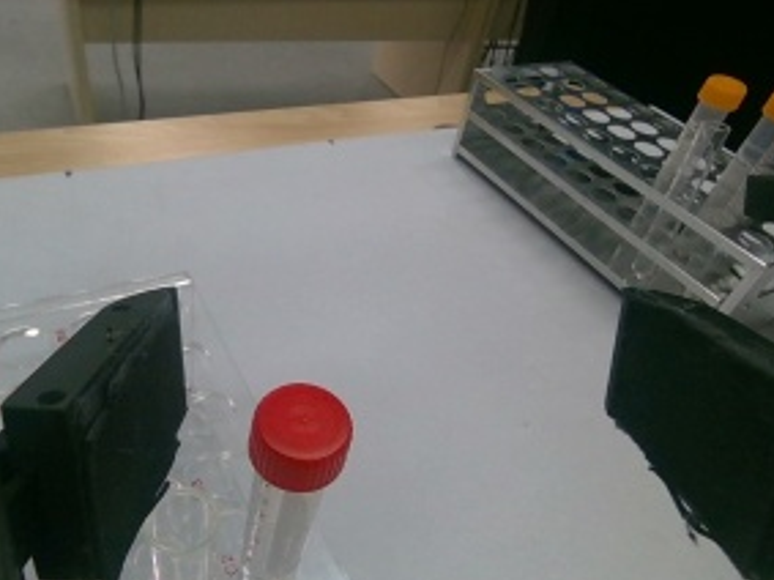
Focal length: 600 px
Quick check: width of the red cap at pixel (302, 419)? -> 19 mm
